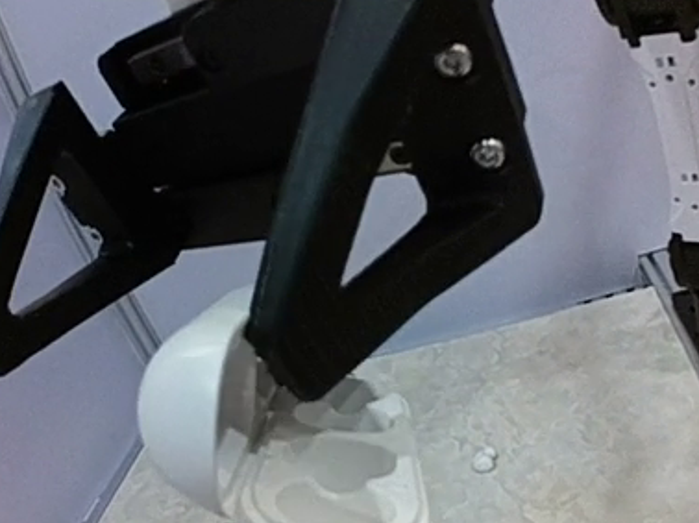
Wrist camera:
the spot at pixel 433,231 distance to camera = 0.113 meters
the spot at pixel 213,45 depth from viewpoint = 0.139 meters
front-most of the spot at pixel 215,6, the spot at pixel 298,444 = the spot at pixel 298,444
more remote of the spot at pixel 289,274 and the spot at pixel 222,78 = the spot at pixel 222,78
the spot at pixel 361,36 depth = 0.095 meters
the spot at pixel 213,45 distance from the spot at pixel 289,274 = 0.081 meters
